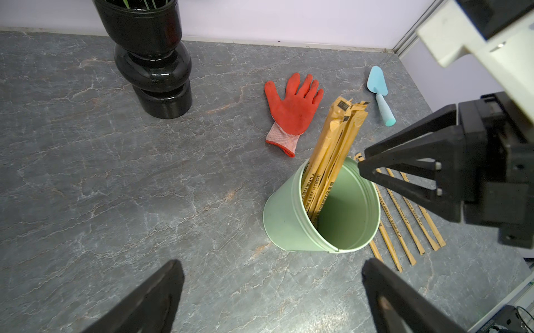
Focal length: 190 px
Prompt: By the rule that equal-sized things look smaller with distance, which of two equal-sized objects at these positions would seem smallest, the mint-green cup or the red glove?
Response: the red glove

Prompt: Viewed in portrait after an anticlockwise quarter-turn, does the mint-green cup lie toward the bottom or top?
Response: top

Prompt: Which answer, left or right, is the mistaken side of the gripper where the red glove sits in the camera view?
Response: left

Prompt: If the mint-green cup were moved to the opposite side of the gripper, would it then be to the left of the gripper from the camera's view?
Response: yes

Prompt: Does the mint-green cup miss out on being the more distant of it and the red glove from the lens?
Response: yes

